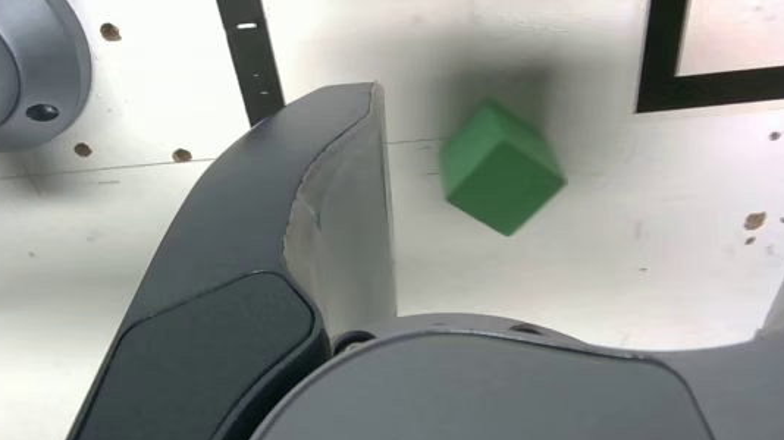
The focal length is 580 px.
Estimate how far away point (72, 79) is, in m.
0.259
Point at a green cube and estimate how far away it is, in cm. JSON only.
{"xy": [502, 173], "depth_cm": 25.0}
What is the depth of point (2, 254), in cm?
33.0
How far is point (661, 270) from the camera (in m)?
0.335
